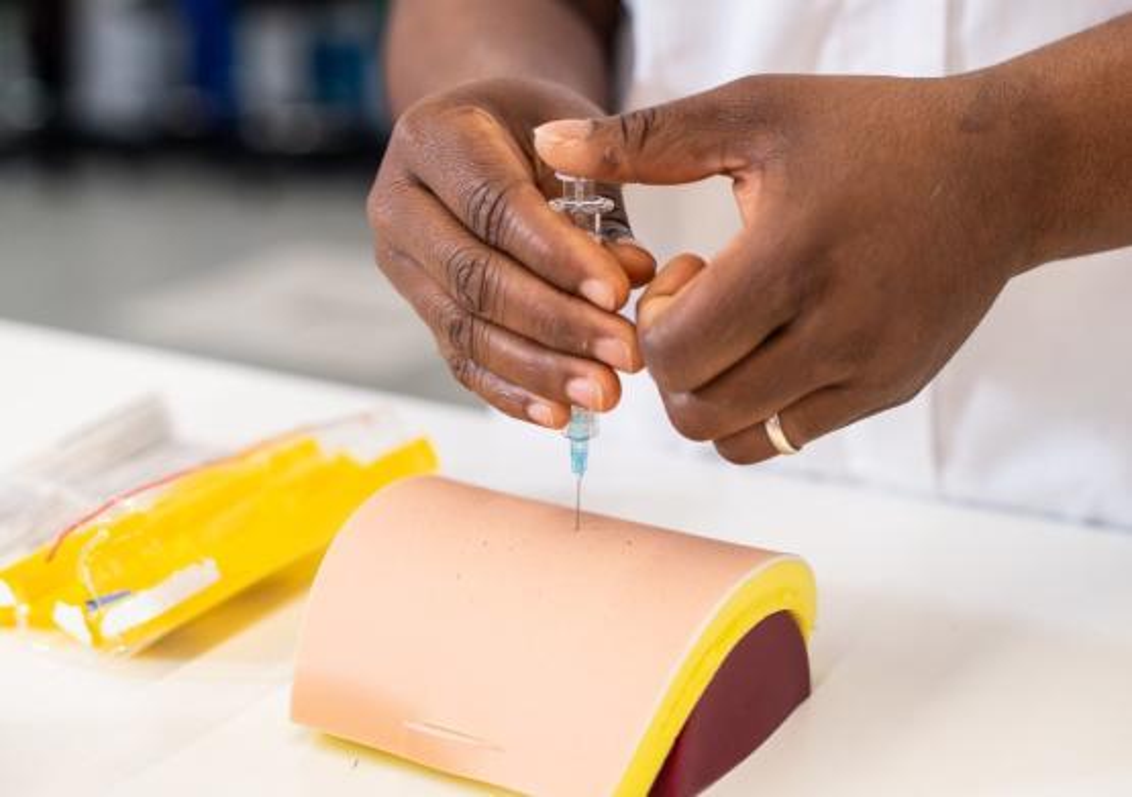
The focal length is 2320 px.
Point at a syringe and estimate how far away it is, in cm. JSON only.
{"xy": [584, 219], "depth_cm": 80.6}
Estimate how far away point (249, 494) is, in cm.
91.4
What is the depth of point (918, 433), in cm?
101.3
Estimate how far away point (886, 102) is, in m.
0.745
